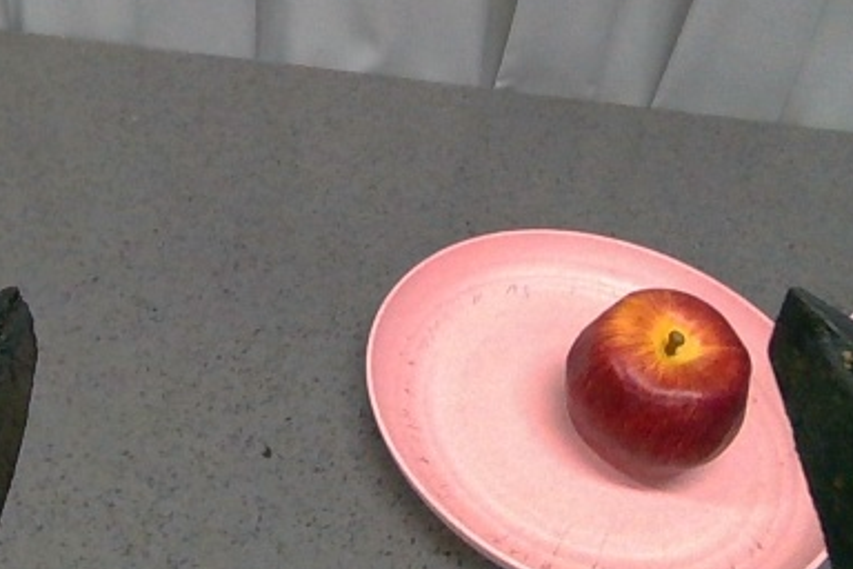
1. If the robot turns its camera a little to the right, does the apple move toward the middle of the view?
yes
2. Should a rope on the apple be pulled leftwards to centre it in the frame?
yes
